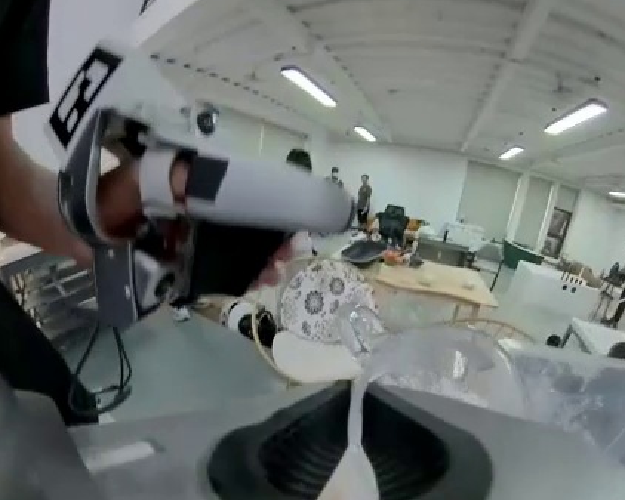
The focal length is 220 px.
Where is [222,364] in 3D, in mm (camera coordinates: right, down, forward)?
(-582, 697, 1280)

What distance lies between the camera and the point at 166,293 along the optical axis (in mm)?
141

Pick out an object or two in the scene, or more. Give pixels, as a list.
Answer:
- clear cup (455, 372)

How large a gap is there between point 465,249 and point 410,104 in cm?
255.7

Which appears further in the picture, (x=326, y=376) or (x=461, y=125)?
(x=461, y=125)

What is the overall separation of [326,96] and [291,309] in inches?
116.59

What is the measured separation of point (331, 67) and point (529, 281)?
14.094 ft

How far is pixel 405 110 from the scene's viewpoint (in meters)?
3.484

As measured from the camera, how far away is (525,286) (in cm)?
265.0

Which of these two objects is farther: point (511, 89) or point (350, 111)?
point (350, 111)

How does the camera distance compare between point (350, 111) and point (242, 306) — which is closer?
point (242, 306)

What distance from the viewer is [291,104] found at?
421.5 cm

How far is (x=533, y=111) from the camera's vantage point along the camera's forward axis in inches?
74.38

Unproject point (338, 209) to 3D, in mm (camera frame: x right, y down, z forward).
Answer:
(12, -20, 109)

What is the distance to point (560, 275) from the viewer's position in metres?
2.348

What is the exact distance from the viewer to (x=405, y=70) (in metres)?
2.216

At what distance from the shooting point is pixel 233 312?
1708 millimetres
